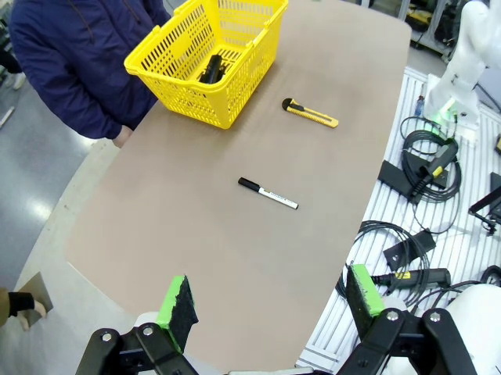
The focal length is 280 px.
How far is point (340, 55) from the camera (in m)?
0.73
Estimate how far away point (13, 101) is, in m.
2.24
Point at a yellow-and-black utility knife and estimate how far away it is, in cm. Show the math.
Pixel: (310, 112)
Endpoints: (282, 101), (336, 127)
Span in pixels = √((336 − 282)² + (127 − 101)²) = 60 px
Real span ≈ 14.5 cm
Distance = focal length × real span ÷ span in pixels = 280 × 14.5 ÷ 60 = 67.7 cm
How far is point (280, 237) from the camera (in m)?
0.56
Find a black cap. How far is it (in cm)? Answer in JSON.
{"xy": [249, 184], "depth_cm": 59.8}
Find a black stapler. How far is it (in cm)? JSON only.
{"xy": [210, 69], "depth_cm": 68.5}
